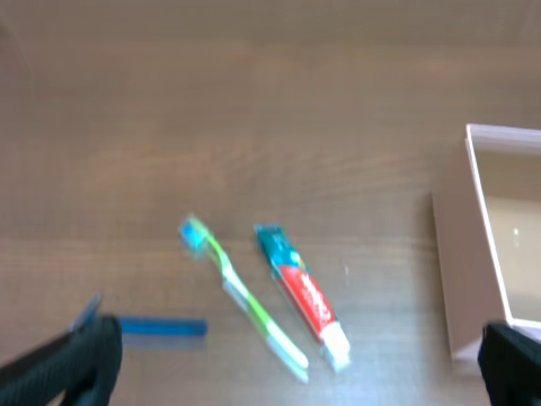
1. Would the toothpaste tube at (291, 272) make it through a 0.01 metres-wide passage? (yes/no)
No
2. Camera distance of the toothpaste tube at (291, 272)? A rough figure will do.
The depth is 34 centimetres.
